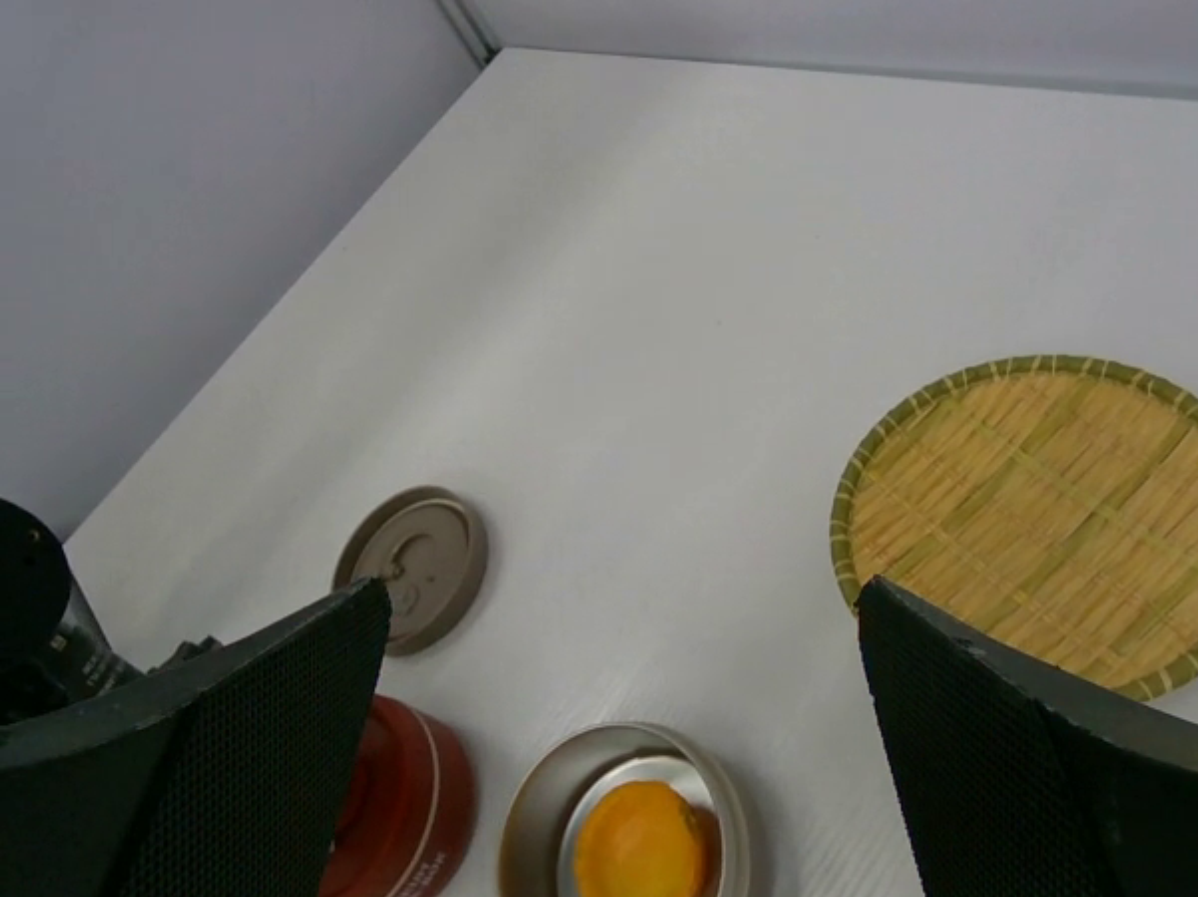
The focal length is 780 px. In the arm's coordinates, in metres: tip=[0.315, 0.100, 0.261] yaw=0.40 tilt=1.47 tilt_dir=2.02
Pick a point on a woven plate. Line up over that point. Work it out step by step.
Woven plate: pixel (1069, 503)
Going straight down, the gripper lands at: (857, 821)
Gap right in the image ≈ 0.118 m
Gap up in the image ≈ 0.125 m
Image right, in the arm's axes = (cos(yaw), sin(yaw)) = (cos(0.40), sin(0.40)) = (0.921, 0.389)
Image up, in the arm's axes = (-sin(yaw), cos(yaw)) = (-0.389, 0.921)
Move = gap right * image right + gap up * image up = 0.118 * (0.921, 0.389) + 0.125 * (-0.389, 0.921) = (0.060, 0.161) m
Target = tip + move = (0.315, 0.100) + (0.060, 0.161) = (0.375, 0.261) m
Distance to move = sqrt(0.060^2 + 0.161^2) = 0.172 m
Already lined up (within 0.02 m)? 0.172 >= 0.02, so no
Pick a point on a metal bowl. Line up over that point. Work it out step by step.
Metal bowl: pixel (600, 758)
Going straight down, the gripper lands at: (857, 821)
Gap right in the image ≈ -0.115 m
Gap up in the image ≈ 0.033 m
Image right, in the arm's axes = (cos(yaw), sin(yaw)) = (cos(0.40), sin(0.40)) = (0.921, 0.389)
Image up, in the arm's axes = (-sin(yaw), cos(yaw)) = (-0.389, 0.921)
Move = gap right * image right + gap up * image up = -0.115 * (0.921, 0.389) + 0.033 * (-0.389, 0.921) = (-0.119, -0.014) m
Target = tip + move = (0.315, 0.100) + (-0.119, -0.014) = (0.196, 0.086) m
Distance to move = sqrt((-0.119)^2 + (-0.014)^2) = 0.120 m
Already lined up (within 0.02 m)? 0.120 >= 0.02, so no
